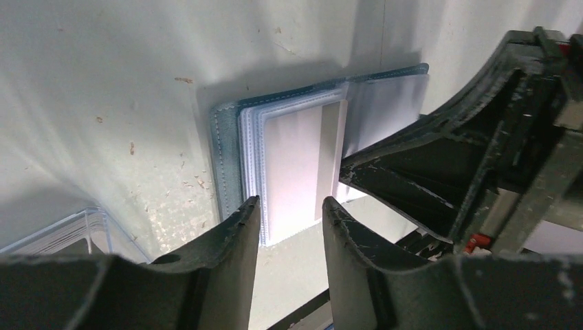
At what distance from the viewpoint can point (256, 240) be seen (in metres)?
0.121

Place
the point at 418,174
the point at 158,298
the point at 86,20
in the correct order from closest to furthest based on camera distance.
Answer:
the point at 158,298 < the point at 86,20 < the point at 418,174

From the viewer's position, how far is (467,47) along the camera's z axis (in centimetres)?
23.3

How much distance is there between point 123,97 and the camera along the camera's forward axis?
116 millimetres

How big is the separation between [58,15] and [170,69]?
3.7 cm

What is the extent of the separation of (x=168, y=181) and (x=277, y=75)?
2.98 inches

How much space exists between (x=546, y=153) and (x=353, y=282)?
0.104 meters

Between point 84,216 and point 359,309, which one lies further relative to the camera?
point 84,216

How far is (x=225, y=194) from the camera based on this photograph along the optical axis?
16.7cm

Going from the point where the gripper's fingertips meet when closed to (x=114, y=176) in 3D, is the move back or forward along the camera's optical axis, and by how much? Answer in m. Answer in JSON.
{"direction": "back", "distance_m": 0.021}

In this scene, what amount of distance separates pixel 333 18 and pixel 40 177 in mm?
148

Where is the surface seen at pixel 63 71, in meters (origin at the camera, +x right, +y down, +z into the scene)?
(-0.080, -0.033, 0.102)

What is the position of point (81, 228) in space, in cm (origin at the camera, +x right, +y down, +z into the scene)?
(-9.5, 2.8, 13.1)

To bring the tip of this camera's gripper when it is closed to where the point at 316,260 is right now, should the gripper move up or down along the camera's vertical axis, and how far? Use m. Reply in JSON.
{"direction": "down", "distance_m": 0.065}

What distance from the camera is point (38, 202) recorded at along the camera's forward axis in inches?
4.60

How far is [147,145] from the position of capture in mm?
130

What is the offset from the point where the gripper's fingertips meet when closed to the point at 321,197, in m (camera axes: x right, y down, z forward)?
(0.020, 0.002, 0.046)

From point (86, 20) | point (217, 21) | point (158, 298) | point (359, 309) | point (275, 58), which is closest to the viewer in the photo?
point (158, 298)

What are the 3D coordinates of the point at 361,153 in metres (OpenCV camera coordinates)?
(0.043, -0.008, 0.187)

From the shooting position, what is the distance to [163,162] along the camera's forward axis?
0.454 ft

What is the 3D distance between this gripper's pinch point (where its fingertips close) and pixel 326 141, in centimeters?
4.6

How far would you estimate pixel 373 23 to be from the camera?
0.168 m

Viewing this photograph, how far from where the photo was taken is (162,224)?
0.155 m

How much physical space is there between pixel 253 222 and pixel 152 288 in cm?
7.5

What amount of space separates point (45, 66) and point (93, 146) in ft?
0.107

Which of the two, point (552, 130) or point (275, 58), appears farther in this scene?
point (275, 58)

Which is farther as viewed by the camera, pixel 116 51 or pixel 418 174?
pixel 418 174
